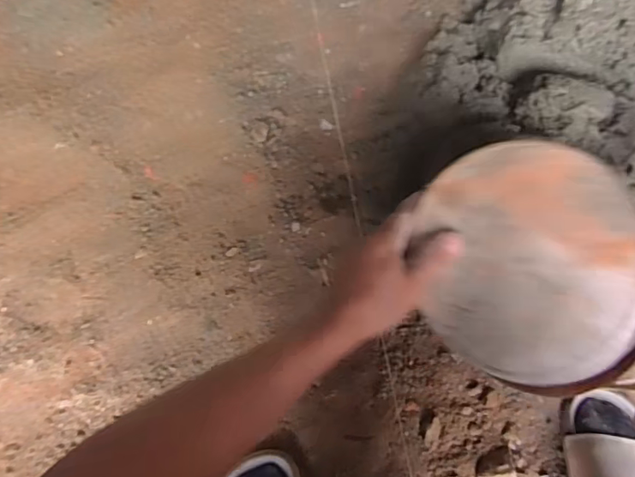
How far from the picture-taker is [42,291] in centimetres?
64.1

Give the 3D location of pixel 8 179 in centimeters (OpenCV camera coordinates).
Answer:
(-35.9, -7.1, 64.8)

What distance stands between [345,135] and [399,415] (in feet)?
1.19

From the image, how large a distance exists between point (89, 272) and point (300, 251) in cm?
24.9

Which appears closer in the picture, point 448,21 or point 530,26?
point 530,26

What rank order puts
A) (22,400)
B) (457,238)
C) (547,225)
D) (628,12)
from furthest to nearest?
1. (22,400)
2. (628,12)
3. (457,238)
4. (547,225)

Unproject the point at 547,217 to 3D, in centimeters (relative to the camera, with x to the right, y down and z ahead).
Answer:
(17.5, -1.6, 36.2)

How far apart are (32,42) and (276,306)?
0.43m

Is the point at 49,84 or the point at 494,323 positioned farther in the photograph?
the point at 49,84

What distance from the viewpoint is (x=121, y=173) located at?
0.65 metres

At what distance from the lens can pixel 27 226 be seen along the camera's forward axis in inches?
25.41

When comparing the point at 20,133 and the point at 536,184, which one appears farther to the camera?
the point at 20,133

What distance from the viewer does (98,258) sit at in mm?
645

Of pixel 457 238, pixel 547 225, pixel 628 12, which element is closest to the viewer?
pixel 547 225

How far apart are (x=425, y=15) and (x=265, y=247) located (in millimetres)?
372

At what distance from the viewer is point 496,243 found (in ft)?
1.26

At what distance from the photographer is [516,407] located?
62.2 cm

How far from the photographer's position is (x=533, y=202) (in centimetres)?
36.6

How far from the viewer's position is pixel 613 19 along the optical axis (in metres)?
0.53

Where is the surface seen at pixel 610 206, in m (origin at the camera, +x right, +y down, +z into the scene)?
(0.220, -0.024, 0.349)

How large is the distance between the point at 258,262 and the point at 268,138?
0.15 metres

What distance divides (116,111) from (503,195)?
489mm

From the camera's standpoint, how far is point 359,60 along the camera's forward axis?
0.66 metres
